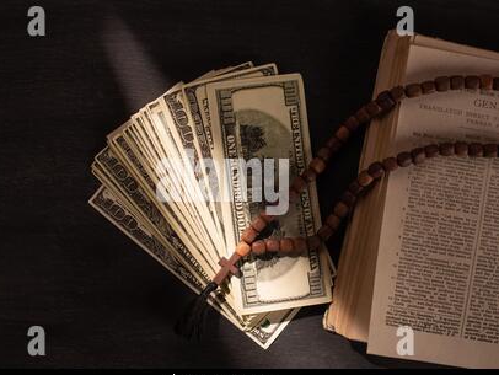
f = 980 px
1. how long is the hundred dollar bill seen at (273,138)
6.1 in or so.
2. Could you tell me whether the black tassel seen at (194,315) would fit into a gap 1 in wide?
yep
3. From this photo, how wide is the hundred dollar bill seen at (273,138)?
Probably around 2.5 in.
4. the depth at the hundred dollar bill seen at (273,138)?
It's 26.0 in away.
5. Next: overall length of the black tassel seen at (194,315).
Estimated 1.6 in.
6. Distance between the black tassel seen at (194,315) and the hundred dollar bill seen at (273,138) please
5.1 in or so.
